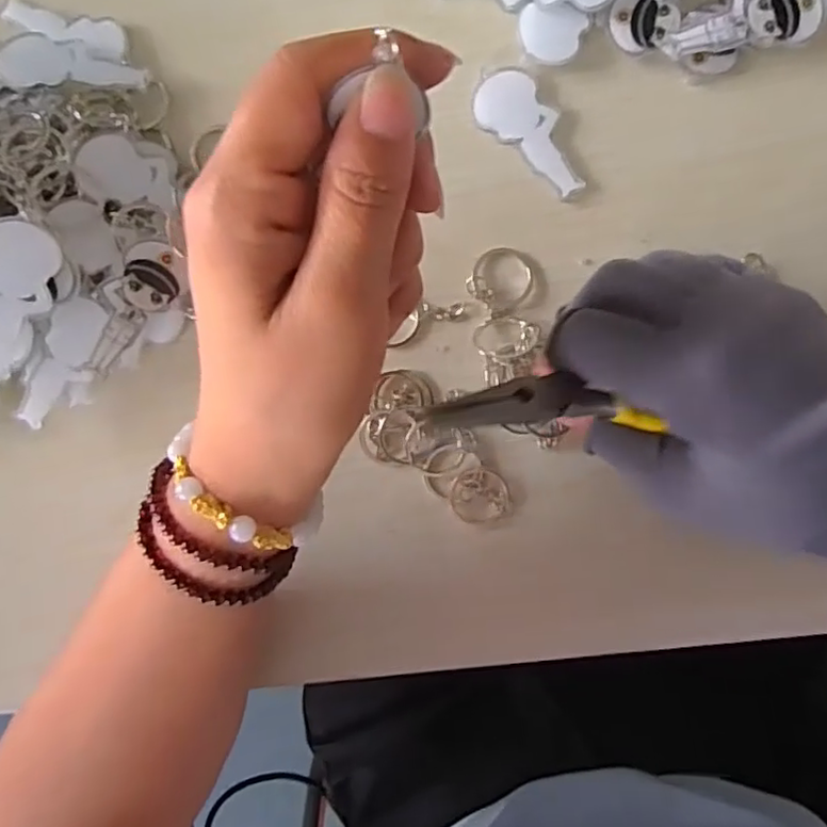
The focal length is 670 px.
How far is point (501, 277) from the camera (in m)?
0.266
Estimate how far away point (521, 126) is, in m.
0.264
